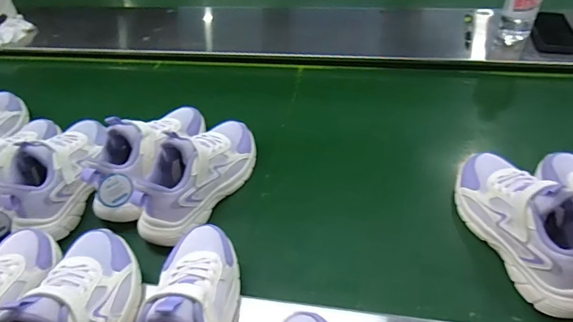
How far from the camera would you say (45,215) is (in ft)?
1.900

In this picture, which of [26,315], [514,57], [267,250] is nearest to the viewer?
[26,315]

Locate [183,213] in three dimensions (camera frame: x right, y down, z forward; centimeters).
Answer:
(-13.8, 7.1, 56.0)

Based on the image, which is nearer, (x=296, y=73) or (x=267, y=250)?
(x=267, y=250)

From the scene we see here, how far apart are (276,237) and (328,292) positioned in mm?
109

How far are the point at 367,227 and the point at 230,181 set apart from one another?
0.216 m

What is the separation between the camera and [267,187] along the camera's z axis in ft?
2.142

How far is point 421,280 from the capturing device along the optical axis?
0.526 m

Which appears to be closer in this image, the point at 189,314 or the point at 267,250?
the point at 189,314

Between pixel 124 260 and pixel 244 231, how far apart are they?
0.164m

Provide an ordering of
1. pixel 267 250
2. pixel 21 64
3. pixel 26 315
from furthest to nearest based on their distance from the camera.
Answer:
pixel 21 64, pixel 267 250, pixel 26 315

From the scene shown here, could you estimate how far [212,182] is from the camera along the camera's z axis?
59.4 cm

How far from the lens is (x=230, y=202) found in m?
0.628

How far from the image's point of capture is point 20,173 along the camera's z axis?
591 mm

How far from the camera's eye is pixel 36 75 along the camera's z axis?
1.002 m

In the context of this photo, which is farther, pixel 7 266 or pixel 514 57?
pixel 514 57

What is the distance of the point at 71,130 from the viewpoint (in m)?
0.693

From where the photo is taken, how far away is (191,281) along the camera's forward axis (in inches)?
16.18

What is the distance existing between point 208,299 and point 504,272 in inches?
14.60

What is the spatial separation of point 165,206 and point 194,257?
0.367 feet

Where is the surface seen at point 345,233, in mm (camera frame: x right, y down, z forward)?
(85, 104, 598)

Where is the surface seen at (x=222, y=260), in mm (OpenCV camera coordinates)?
(-72, 111, 462)

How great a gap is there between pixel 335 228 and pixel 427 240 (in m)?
0.128
